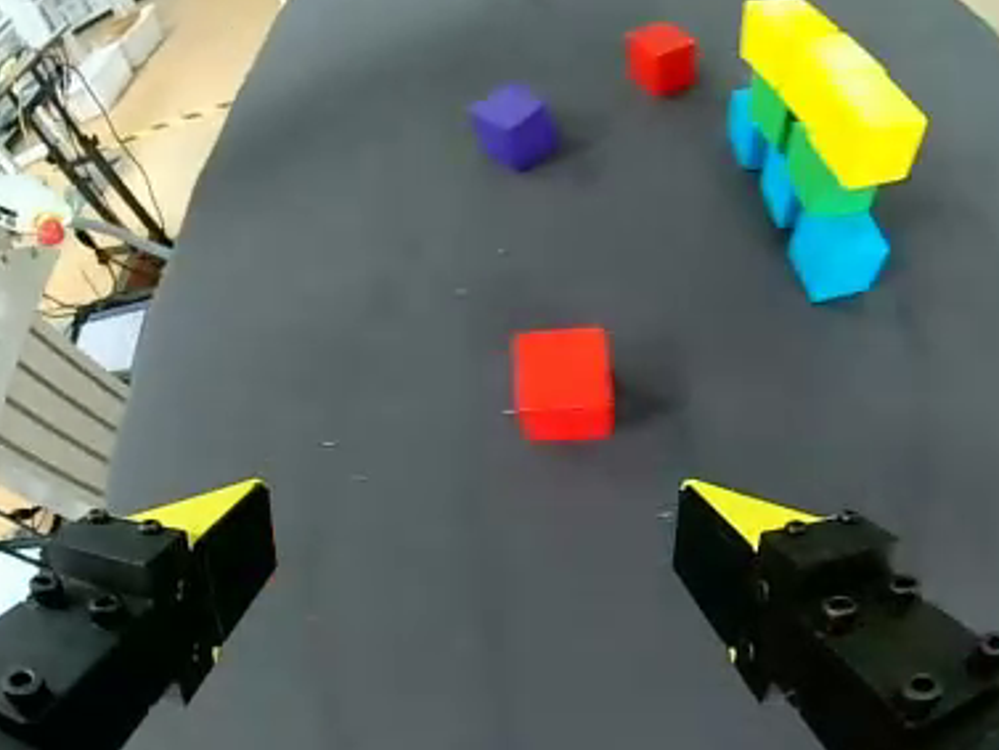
If the purple cube @ x=515, y=125 were shoved straight away from the green cube @ x=822, y=194, which way would it slide in the camera's view, right or left? left
Were the photo printed and hung upside down on a wall, which of the red cube @ x=563, y=367 or the green cube @ x=822, y=194 would be seen nearer the ceiling? the red cube
To find the green cube @ x=822, y=194 in a copy of this photo rotated 180 degrees, should you look on the left or right? left
